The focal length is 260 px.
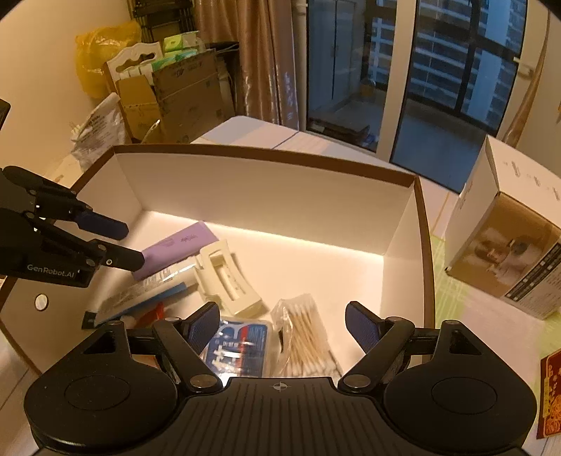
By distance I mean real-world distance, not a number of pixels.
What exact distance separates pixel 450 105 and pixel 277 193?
7.245ft

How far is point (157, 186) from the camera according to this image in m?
0.293

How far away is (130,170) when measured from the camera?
28.0 centimetres

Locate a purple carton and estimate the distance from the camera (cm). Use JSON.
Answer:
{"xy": [178, 245], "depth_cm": 28.2}

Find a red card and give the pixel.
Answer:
(551, 392)

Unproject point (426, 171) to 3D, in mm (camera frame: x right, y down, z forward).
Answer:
(881, -429, 1364)

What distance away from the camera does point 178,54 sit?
0.825m

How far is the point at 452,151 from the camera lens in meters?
1.389

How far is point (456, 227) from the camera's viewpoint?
263 mm

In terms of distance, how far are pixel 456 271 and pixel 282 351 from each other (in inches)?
8.35

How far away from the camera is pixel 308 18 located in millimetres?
1101

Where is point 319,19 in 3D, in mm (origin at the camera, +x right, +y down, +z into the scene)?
(257, -1447, 1230)

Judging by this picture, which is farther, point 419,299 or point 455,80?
point 455,80

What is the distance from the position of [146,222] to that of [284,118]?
1.314 m

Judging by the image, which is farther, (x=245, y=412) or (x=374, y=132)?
(x=374, y=132)

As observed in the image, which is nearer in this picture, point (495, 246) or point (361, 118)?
point (495, 246)

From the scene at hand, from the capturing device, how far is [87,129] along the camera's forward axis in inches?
28.49

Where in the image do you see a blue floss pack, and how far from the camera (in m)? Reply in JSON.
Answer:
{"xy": [238, 347], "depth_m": 0.201}

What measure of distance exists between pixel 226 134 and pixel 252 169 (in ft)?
0.920

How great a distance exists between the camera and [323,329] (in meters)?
0.230
